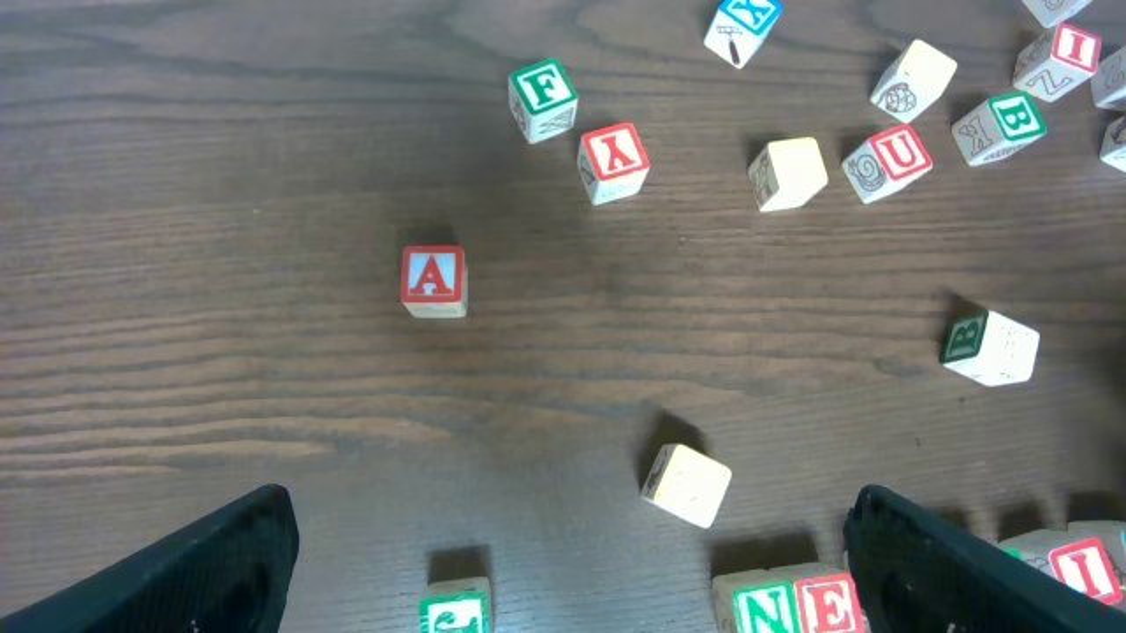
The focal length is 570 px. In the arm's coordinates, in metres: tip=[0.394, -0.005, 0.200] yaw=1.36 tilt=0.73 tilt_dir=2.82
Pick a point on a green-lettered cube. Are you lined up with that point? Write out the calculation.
Green-lettered cube: at (991, 345)
Where the gripper would land, going straight down: (524, 490)
Error right in the picture ≈ 0.246 m
Error up in the picture ≈ 0.075 m
Picture right, in the arm's axes = (cos(yaw), sin(yaw)) = (cos(1.36), sin(1.36)) = (0.209, 0.978)
Picture up, in the arm's axes = (-sin(yaw), cos(yaw)) = (-0.978, 0.209)
Move = error right × picture right + error up × picture up = 0.246 × (0.209, 0.978) + 0.075 × (-0.978, 0.209) = (-0.022, 0.256) m
New position = tip + move = (0.394, -0.005) + (-0.022, 0.256) = (0.372, 0.251) m
Distance to move = √((-0.022)² + 0.256²) = 0.257 m
Lined up (within 0.02 m)? 0.257 ≥ 0.02, so no
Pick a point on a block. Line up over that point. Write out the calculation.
Block: at (917, 78)
Where the gripper would land, going straight down: (524, 490)
Error right in the picture ≈ 0.228 m
Error up in the picture ≈ 0.239 m
Picture right, in the arm's axes = (cos(yaw), sin(yaw)) = (cos(1.36), sin(1.36)) = (0.209, 0.978)
Picture up, in the arm's axes = (-sin(yaw), cos(yaw)) = (-0.978, 0.209)
Move = error right × picture right + error up × picture up = 0.228 × (0.209, 0.978) + 0.239 × (-0.978, 0.209) = (-0.186, 0.273) m
New position = tip + move = (0.394, -0.005) + (-0.186, 0.273) = (0.208, 0.268) m
Distance to move = √((-0.186)² + 0.273²) = 0.330 m
Lined up already (within 0.02 m)? 0.330 ≥ 0.02, so no
